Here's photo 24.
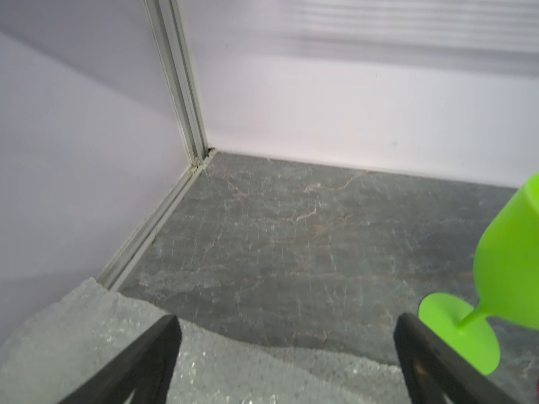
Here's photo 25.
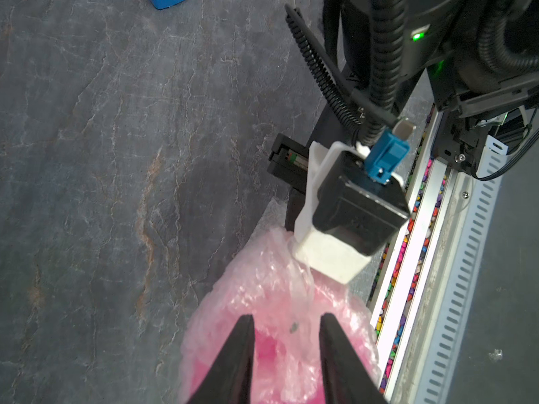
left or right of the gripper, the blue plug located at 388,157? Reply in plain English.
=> Right, as far as I can tell.
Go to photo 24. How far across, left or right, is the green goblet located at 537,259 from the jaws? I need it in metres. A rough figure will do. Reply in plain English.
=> Close to 0.15 m to the right.
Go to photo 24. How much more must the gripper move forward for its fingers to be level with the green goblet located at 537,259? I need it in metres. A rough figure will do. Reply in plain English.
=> About 0.04 m.
